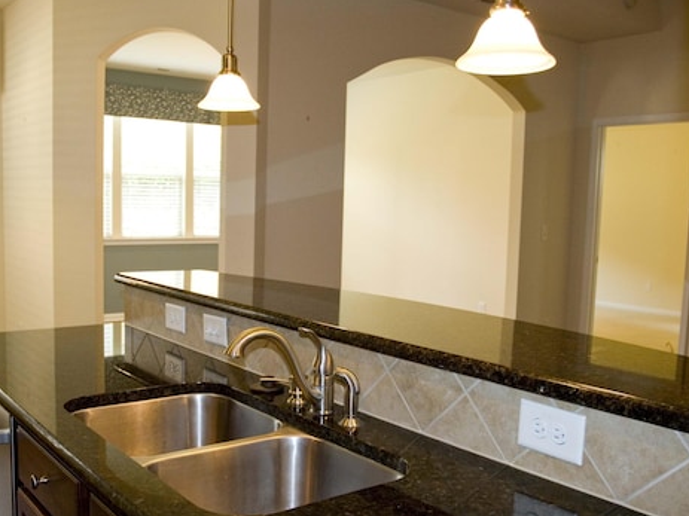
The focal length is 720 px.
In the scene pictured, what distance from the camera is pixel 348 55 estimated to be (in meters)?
4.35

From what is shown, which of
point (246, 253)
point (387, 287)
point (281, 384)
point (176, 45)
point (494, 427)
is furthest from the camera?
point (387, 287)

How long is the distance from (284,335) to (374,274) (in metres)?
6.10

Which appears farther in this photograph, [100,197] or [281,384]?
[100,197]

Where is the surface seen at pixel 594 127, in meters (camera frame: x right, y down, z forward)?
(2.03, -1.06, 6.01)

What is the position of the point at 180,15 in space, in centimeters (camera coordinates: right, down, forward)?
(-105, -156, 460)

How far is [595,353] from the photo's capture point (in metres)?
1.51

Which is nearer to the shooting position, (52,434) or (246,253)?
(52,434)

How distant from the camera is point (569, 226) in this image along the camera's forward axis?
618 cm

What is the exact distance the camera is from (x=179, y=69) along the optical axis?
7.55m

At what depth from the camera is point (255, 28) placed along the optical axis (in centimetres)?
383

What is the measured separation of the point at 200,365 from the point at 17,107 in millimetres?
4075

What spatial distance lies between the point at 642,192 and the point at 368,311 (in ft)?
30.0

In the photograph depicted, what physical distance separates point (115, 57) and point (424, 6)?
3.58 meters

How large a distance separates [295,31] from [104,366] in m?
2.57

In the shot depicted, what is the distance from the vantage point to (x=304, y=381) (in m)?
1.69

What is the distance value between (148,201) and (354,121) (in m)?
2.49

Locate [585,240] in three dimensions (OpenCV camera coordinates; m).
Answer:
(2.00, -0.15, 6.12)

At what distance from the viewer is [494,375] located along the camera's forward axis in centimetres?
132

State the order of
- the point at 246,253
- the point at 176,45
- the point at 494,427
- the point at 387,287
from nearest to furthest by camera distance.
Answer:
1. the point at 494,427
2. the point at 246,253
3. the point at 176,45
4. the point at 387,287

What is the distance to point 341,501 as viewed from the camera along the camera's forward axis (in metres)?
1.20

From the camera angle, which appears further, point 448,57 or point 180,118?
point 180,118

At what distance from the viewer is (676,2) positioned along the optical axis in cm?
551
